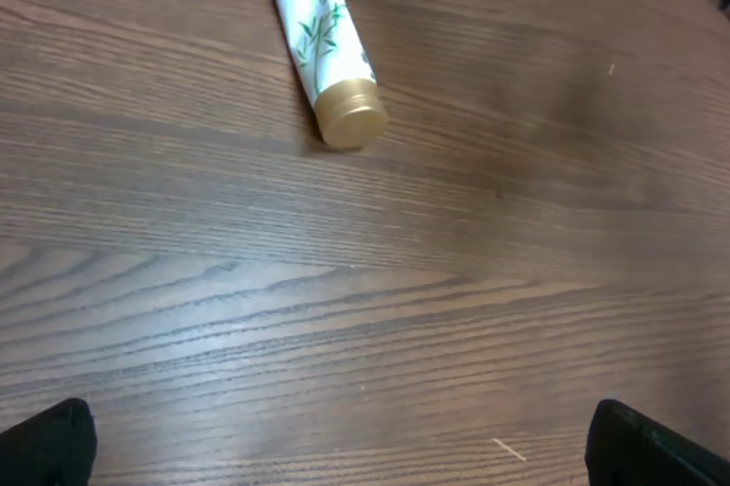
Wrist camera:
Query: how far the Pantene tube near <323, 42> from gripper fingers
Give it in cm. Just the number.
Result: 30.3
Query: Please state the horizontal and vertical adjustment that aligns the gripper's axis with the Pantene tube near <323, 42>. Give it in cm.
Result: left: 0.7 and up: 6.6
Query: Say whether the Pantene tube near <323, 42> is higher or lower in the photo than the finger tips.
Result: higher
